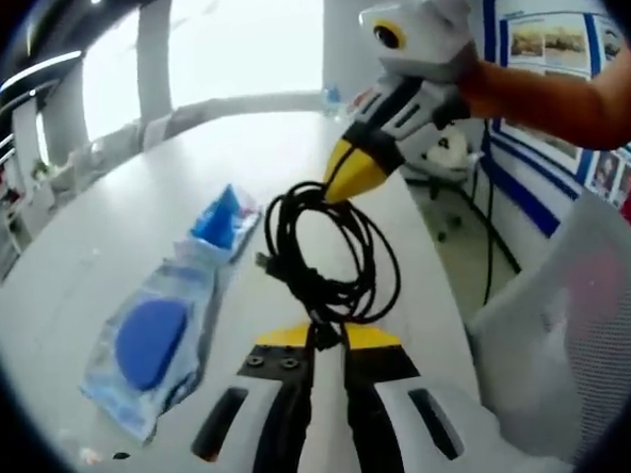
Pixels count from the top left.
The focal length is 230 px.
[INFO] farther from viewpoint the point at [503, 212] vs the point at [155, 239]: the point at [503, 212]
[INFO] proximity winner the point at [270, 186] vs the point at [254, 277]: the point at [254, 277]
[INFO] farther of the point at [157, 375] and the point at [402, 280]: the point at [402, 280]
[INFO] the point at [157, 375] to the point at [402, 280] straight line: 28.0 cm
